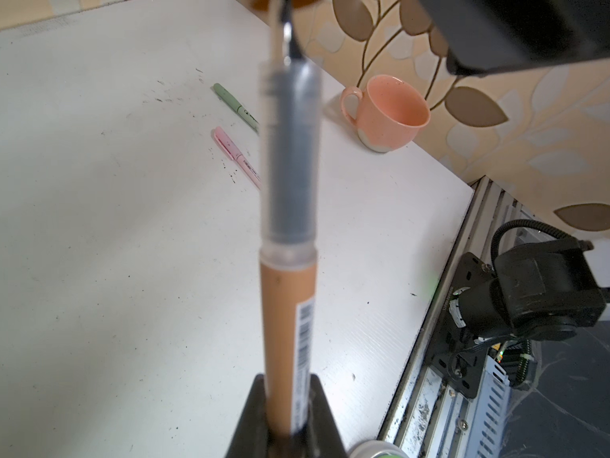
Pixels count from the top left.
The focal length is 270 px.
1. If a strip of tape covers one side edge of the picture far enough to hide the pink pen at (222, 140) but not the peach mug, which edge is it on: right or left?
left
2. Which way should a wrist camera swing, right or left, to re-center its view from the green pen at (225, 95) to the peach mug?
right
